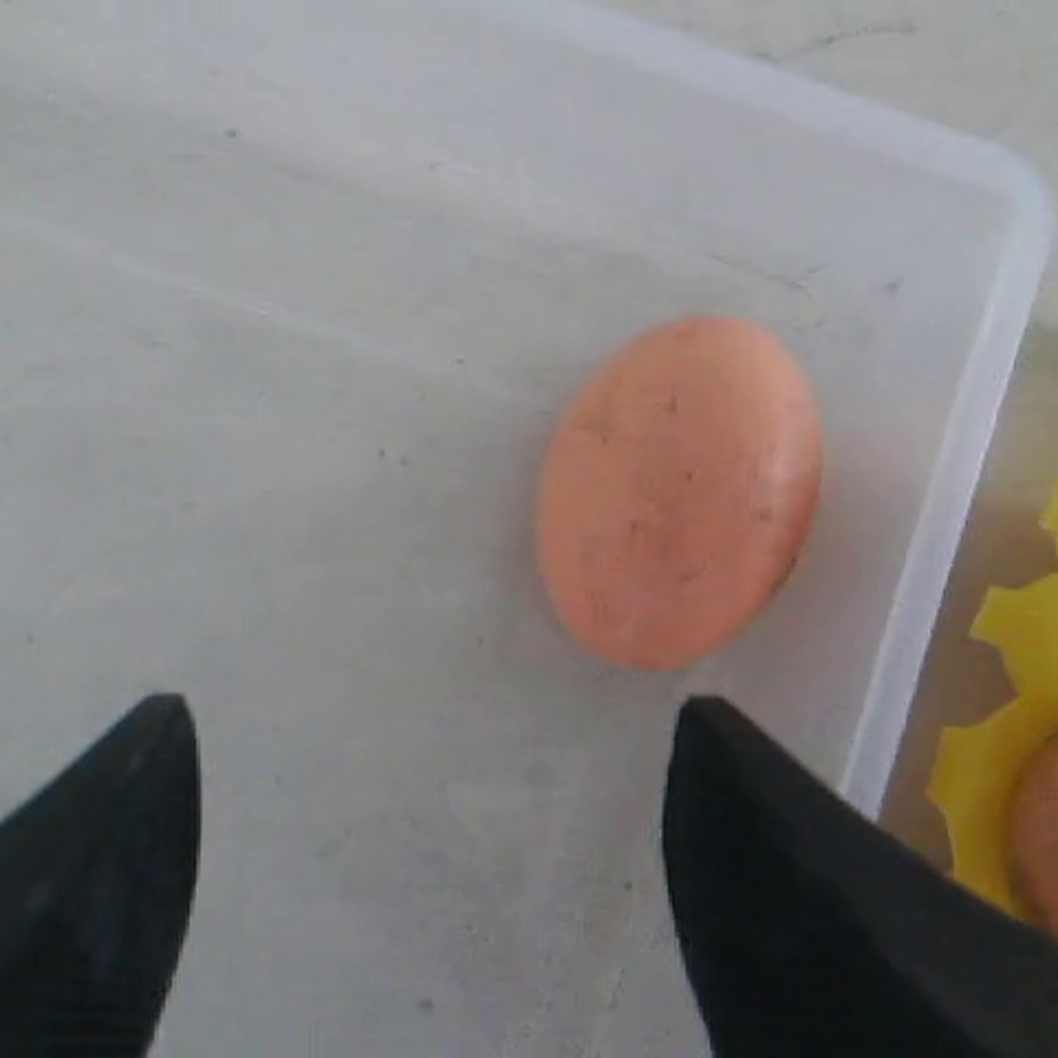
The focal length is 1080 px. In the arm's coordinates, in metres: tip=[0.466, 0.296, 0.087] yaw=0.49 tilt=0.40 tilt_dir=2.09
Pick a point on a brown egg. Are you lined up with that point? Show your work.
Brown egg: pixel (679, 474)
Where the gripper would land: (436, 674)
Offset right in the image ≈ 0.036 m
Offset up in the image ≈ 0.035 m
Image right, in the arm's axes = (cos(yaw), sin(yaw)) = (cos(0.49), sin(0.49)) = (0.882, 0.471)
Image up, in the arm's axes = (-sin(yaw), cos(yaw)) = (-0.471, 0.882)
Move = offset right * image right + offset up * image up = 0.036 * (0.882, 0.471) + 0.035 * (-0.471, 0.882) = (0.015, 0.048) m
New position = tip + move = (0.466, 0.296) + (0.015, 0.048) = (0.481, 0.344) m
Length of the move = sqrt(0.015^2 + 0.048^2) = 0.050 m
Lined up (within 0.02 m)? 0.050 >= 0.02, so no
